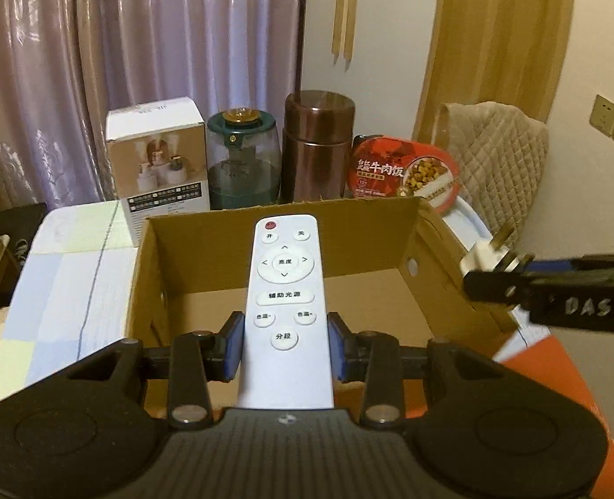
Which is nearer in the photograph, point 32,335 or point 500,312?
point 500,312

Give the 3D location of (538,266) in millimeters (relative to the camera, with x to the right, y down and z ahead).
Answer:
(142, 11, 165)

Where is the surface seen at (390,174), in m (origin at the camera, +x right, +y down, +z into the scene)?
(0.146, -0.128, 0.551)

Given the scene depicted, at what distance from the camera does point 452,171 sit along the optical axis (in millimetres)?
531

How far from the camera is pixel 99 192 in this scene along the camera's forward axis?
1.289 m

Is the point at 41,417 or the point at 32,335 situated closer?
the point at 41,417

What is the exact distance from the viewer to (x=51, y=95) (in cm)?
92.3

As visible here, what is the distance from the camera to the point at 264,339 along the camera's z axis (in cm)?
13.4

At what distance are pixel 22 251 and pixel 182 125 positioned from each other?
45.91 inches

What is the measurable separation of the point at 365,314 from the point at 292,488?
382 millimetres

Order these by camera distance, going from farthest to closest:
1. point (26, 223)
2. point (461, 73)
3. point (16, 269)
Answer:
point (26, 223) > point (16, 269) > point (461, 73)

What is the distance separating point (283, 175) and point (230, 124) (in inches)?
5.13

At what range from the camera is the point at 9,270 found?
33.68 inches

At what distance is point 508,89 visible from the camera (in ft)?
2.005

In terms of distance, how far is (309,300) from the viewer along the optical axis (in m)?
0.148

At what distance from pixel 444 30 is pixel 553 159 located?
540mm

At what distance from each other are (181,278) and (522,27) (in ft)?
2.823

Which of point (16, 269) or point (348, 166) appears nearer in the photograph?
point (348, 166)

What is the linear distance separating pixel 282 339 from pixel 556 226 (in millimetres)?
987

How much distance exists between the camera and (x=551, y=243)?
0.793 m

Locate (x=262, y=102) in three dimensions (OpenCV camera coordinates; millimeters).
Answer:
(-188, -635, 1318)

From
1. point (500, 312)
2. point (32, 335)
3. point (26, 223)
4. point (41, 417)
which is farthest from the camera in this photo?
point (26, 223)

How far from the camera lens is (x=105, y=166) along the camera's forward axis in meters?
1.182
